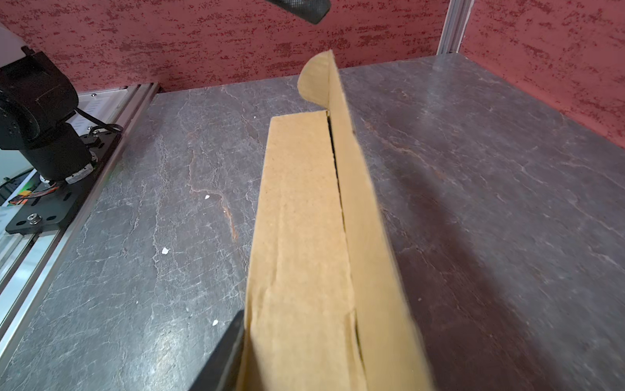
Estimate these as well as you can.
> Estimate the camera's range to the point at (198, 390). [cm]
Close to 5.4 centimetres.
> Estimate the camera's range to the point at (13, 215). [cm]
Close to 31.9 centimetres.
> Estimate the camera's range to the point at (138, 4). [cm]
Close to 48.7 centimetres.
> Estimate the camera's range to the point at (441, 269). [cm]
Close to 26.2 centimetres.
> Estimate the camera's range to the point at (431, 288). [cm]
Close to 25.0 centimetres.
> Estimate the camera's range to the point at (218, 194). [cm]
Close to 33.6 centimetres.
